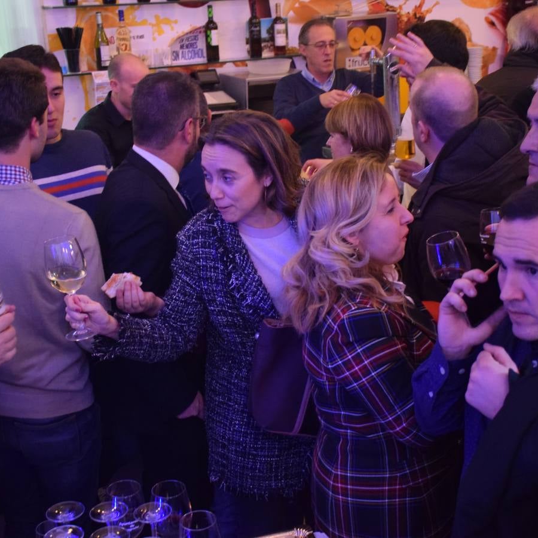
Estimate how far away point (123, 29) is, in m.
5.512
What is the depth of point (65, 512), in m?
1.644
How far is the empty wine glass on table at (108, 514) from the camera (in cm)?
165.8
